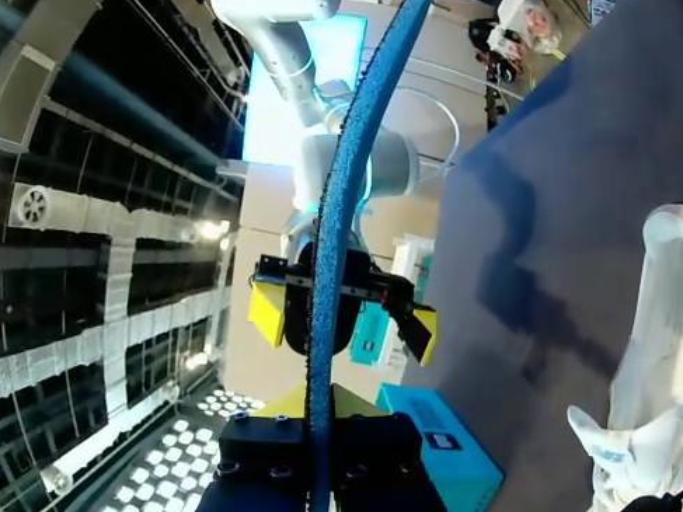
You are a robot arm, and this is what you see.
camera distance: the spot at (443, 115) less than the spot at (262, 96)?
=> Nope.
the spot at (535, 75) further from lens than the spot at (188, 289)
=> Nope.
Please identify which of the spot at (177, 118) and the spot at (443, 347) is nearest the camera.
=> The spot at (443, 347).
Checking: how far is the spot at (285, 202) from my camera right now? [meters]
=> 2.12 metres.
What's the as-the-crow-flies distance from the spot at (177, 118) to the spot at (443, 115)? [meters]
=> 5.79 metres.
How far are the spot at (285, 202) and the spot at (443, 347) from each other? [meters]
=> 1.70 metres.
